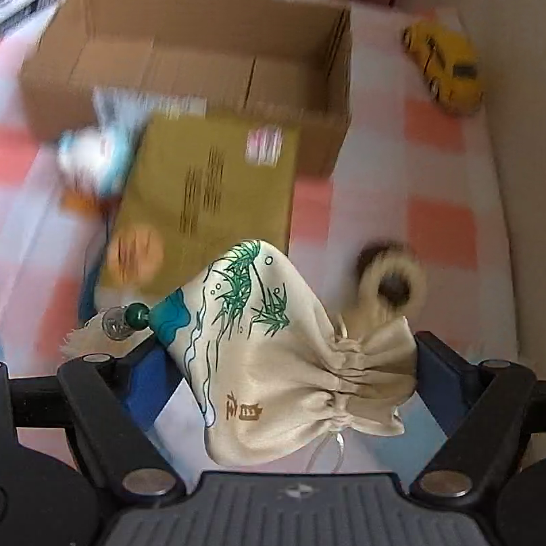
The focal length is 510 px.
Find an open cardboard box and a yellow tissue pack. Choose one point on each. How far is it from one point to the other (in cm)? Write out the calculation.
Open cardboard box: pixel (195, 61), depth ≈ 41.3 cm
Yellow tissue pack: pixel (209, 190), depth ≈ 27.6 cm
Difference across the image ≈ 12.5 cm
Depth difference = 41.3 - 27.6 = 13.7 cm
Distance = √(difference across the image² + depth difference²) = √(12.5² + 13.7²) = 18.5 cm
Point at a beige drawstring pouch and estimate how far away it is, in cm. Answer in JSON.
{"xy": [290, 352], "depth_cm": 12.3}
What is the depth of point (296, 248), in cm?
33.5
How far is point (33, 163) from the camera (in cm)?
34.2
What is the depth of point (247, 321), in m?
0.122
